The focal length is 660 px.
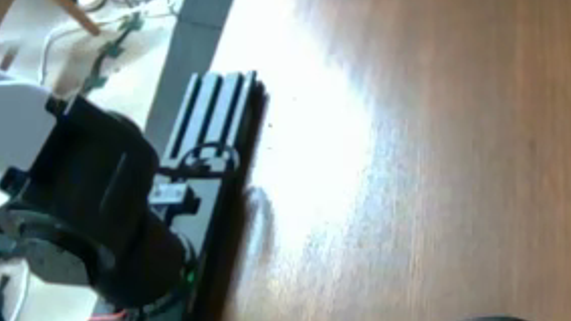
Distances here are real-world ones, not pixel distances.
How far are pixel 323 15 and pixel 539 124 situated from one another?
0.803ft

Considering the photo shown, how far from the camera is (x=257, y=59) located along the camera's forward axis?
625 millimetres

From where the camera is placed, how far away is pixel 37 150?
0.358 meters

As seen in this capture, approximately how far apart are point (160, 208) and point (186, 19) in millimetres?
1756

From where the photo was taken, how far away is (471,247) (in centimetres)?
43.3

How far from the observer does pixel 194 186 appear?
1.679 ft

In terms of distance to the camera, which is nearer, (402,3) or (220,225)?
(220,225)

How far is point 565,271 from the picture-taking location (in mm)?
398

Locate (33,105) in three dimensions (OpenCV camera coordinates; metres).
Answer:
(-0.125, -0.026, 0.362)

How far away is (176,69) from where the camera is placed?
6.720 ft

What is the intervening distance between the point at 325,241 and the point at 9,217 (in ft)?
0.677

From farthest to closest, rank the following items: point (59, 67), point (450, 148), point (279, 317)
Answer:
1. point (59, 67)
2. point (450, 148)
3. point (279, 317)

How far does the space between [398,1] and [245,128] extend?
189 millimetres

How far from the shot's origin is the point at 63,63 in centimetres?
226.7

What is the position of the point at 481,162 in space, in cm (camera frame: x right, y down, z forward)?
(14.5, 0.1, 47.2)

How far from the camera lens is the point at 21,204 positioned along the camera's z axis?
35.2cm

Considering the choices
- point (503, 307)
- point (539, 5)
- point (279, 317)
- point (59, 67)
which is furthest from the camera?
point (59, 67)

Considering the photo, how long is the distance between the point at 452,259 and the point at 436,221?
0.034m

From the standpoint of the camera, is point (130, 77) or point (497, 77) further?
point (130, 77)

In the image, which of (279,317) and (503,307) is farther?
(279,317)

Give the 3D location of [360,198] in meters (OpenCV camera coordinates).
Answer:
(0.057, 0.029, 0.490)

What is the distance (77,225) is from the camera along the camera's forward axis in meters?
0.363

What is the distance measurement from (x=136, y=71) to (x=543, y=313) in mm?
1863
